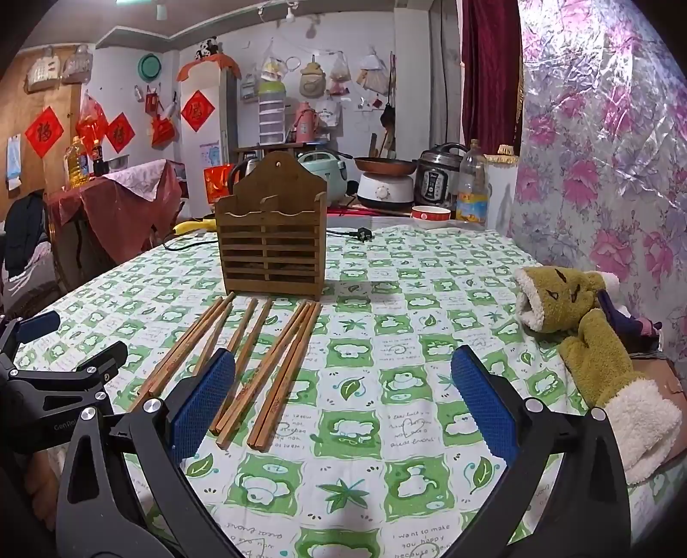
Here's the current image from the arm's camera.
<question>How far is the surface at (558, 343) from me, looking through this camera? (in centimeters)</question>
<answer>Roughly 22.8 cm.</answer>
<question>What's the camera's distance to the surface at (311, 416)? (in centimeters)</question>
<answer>Roughly 17.8 cm.</answer>
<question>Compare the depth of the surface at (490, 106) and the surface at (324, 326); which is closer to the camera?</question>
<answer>The surface at (324, 326).</answer>
